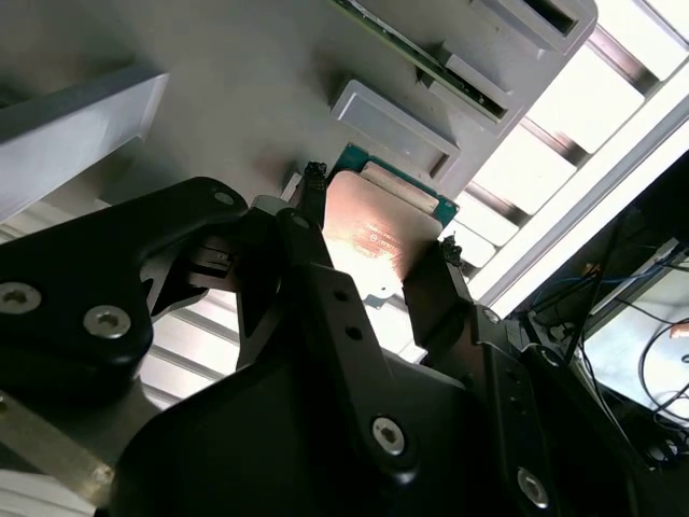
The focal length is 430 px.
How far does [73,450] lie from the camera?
5.7 centimetres

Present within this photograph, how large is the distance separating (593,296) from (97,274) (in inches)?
45.27

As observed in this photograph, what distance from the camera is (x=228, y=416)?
0.062m

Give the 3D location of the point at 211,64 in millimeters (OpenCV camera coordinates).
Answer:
(-56, -82, 180)

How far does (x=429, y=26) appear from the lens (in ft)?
0.558

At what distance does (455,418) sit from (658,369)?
1.544 m

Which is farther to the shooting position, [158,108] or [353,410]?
[158,108]

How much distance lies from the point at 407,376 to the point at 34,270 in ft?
0.219

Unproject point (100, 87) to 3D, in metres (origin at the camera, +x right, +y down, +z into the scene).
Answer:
(-0.084, -0.059, 0.147)

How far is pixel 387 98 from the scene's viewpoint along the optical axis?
0.180m

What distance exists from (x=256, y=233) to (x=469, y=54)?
12.6 centimetres

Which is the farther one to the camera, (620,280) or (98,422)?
(620,280)

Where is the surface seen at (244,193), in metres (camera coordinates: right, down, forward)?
(-0.048, -0.031, 0.212)

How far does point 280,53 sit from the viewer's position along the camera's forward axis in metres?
0.177

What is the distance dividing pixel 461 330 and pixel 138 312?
84 mm

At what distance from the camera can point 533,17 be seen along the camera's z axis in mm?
148

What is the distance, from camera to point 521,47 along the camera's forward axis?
173 mm

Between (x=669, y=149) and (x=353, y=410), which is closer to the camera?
(x=353, y=410)

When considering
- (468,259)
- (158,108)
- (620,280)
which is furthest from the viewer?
(620,280)

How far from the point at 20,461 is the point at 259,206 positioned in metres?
0.076

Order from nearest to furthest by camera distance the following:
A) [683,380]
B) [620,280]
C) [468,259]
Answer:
[468,259] < [620,280] < [683,380]

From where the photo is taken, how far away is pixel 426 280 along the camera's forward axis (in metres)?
0.144

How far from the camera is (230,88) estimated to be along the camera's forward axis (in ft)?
0.608
